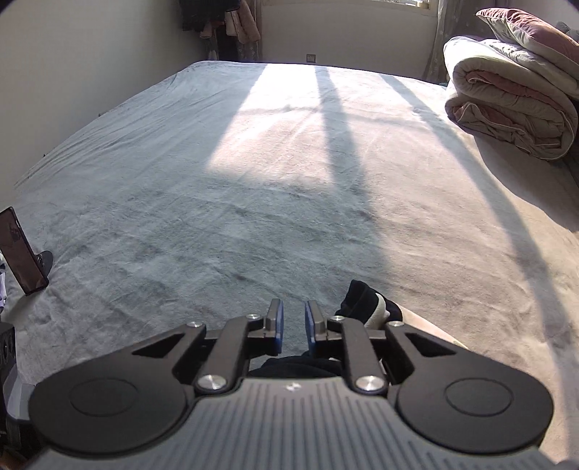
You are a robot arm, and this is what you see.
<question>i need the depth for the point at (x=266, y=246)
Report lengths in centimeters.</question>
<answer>roughly 37.8 centimeters</answer>
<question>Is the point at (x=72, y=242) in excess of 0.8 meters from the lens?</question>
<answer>no</answer>
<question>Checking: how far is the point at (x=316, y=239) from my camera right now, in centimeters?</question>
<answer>roughly 38.5 centimeters</answer>
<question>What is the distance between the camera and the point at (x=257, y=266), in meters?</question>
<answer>roughly 0.356 meters</answer>
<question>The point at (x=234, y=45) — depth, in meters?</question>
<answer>roughly 1.972 meters</answer>
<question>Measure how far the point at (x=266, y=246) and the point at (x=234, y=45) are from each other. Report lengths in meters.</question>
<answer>roughly 2.461 meters</answer>
